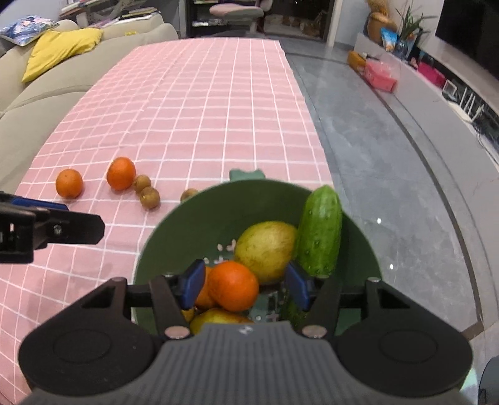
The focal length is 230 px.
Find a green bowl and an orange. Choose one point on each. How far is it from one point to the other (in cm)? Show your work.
Green bowl: pixel (175, 224), depth ≈ 19.4 cm
Orange: pixel (232, 287), depth ≈ 16.5 cm
Gap across the image ≈ 6.8 cm
Depth gap = 19.4 − 16.5 = 2.9 cm
Straight-line distance = √(gap across the image² + depth gap²) = √(6.8² + 2.9²) = 7.4 cm
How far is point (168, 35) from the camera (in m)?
1.117
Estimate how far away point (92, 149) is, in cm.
35.0
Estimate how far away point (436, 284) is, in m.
0.635
